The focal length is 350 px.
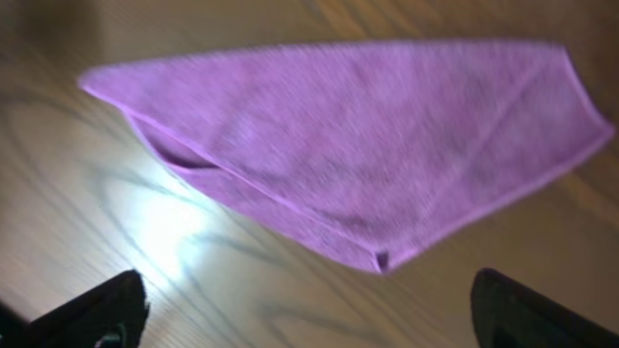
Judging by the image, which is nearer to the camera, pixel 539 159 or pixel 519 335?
pixel 519 335

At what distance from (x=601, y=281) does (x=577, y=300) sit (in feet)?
0.07

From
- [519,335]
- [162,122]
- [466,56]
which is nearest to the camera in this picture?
[519,335]

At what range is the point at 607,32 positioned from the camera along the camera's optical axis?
10.05 inches

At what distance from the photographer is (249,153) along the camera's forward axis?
288 millimetres

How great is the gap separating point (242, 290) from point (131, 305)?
0.753 feet

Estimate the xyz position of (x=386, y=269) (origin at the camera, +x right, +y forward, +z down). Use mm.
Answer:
(64, 292, 79)

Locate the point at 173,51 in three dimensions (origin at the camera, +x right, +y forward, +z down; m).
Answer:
(-0.113, 0.283, -0.101)

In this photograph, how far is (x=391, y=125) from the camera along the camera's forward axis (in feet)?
0.91

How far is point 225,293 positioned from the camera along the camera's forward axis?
30.8 centimetres

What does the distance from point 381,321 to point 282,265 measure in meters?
0.10

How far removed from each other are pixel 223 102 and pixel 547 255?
0.29 metres

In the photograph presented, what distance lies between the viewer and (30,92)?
29.9cm

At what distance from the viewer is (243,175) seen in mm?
290

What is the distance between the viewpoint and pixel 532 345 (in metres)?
0.07

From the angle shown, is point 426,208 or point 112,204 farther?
point 112,204

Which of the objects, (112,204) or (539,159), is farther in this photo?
(112,204)

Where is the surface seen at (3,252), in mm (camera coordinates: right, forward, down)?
(-288, 322, 74)

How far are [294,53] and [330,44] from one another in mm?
29

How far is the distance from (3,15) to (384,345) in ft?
1.42

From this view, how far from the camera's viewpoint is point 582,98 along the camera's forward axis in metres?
0.26

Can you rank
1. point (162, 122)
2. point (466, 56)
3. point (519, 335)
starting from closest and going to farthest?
point (519, 335), point (466, 56), point (162, 122)

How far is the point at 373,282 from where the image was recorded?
0.29 meters
